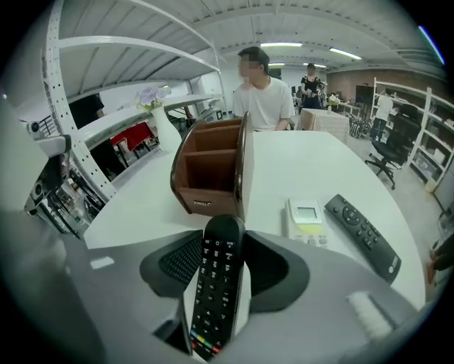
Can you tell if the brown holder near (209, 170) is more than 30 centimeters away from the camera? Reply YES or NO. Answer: NO
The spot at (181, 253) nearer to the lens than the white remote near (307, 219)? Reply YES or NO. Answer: YES
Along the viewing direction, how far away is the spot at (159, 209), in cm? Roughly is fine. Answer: 21 centimeters or so.
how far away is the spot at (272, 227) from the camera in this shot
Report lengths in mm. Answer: The spot at (272, 227) sits about 137 millimeters away.
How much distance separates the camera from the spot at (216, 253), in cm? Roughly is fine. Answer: Maybe 8 centimeters.
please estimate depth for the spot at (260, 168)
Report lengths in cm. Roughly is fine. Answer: Somewhere near 24 centimeters.
